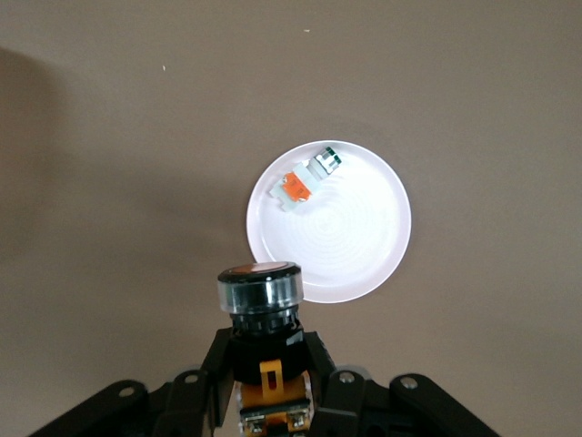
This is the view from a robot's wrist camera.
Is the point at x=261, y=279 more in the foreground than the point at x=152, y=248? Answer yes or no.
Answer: yes
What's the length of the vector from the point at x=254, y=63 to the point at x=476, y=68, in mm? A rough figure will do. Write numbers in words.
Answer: two hundred fifty millimetres
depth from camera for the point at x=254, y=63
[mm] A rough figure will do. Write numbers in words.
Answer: three hundred ninety-six millimetres
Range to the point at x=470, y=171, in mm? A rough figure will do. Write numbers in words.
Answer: four hundred two millimetres
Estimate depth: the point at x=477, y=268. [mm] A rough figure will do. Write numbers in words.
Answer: four hundred thirteen millimetres
